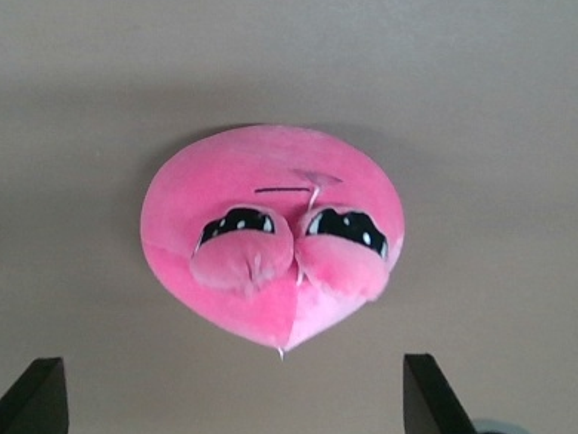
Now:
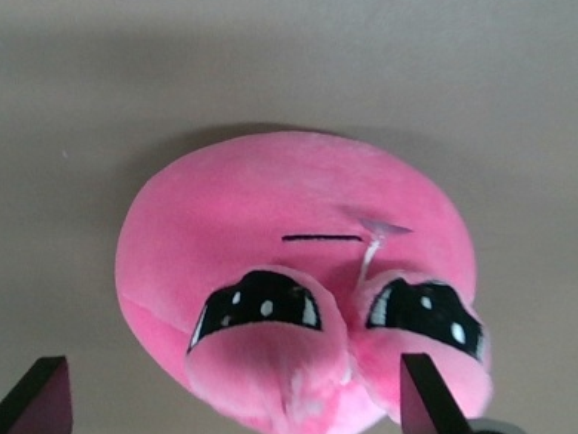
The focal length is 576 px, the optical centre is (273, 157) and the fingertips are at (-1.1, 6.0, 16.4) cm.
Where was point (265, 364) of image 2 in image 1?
[238, 252]
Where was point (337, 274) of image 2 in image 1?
[290, 210]
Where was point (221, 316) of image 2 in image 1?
[212, 231]
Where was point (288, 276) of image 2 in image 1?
[256, 209]
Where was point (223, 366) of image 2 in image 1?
[213, 258]
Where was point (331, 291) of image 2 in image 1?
[284, 217]
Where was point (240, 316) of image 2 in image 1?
[224, 229]
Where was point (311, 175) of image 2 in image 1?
[276, 151]
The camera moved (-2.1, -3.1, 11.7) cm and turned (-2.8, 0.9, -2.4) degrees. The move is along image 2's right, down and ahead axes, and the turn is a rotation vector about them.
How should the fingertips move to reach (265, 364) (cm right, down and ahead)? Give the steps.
In image 1: (238, 252)
Lens distortion: small
Without the rotation = (238, 252) rotated by (2.8, -0.9, 2.4) degrees = (226, 222)
Parallax in y = 222 - 364 = -142 px
Pixels from centre = 222 - 157 = 65 px
Depth = (focal length × move down - pixels from centre × move ahead) / parallax = (576 × (-3.1) - 65 × 11.7) / (-142) = (-1785.6 - 760.5) / (-142) = -2546.1 / (-142) = 17.9 cm
Right of the camera = (x - centre x) × depth / focal length = (265 - 273) × 17.9 / 576 = -0.2 cm
Down from the camera = (y - centre y) × depth / focal length = (364 - 157) × 17.9 / 576 = 6.4 cm
Offset = (right, down, depth) - fingertips = (-0.2, 6.4, 17.9) - (-1.1, 6.0, 16.4) = (0.9, 0.4, 1.5) cm
Between the fingers? no
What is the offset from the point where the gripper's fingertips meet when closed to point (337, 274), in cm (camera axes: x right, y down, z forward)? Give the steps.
In image 1: (290, 210)
Lens distortion: small
Without the rotation = (290, 210) rotated by (2.8, -0.9, 2.4) degrees = (279, 182)
Parallax in y = 182 - 274 = -92 px
Pixels from centre = 182 - 157 = 25 px
Depth = (focal length × move down - pixels from centre × move ahead) / parallax = (576 × (-3.1) - 25 × 11.7) / (-92) = (-1785.6 - 292.5) / (-92) = -2078.1 / (-92) = 22.6 cm
Right of the camera = (x - centre x) × depth / focal length = (337 - 273) × 22.6 / 576 = 2.5 cm
Down from the camera = (y - centre y) × depth / focal length = (274 - 157) × 22.6 / 576 = 4.6 cm
Offset = (right, down, depth) - fingertips = (2.5, 4.6, 22.6) - (-1.1, 6.0, 16.4) = (3.6, -1.4, 6.2) cm
Between the fingers? no
